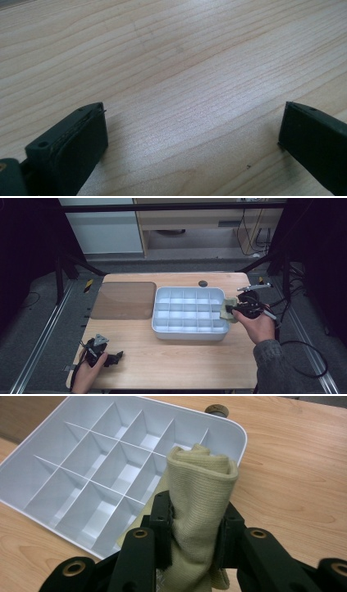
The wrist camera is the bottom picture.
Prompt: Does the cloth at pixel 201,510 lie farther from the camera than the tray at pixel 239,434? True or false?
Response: False.

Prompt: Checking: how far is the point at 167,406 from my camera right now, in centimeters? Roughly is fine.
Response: The camera is 28cm from the point at 167,406.

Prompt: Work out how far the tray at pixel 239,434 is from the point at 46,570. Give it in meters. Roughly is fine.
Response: approx 0.34m

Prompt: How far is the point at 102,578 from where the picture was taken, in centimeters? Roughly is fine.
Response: I'd estimate 6cm.

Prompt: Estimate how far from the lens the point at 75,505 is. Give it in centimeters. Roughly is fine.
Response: Roughly 25cm from the viewpoint.

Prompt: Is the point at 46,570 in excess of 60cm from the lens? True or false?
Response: False.

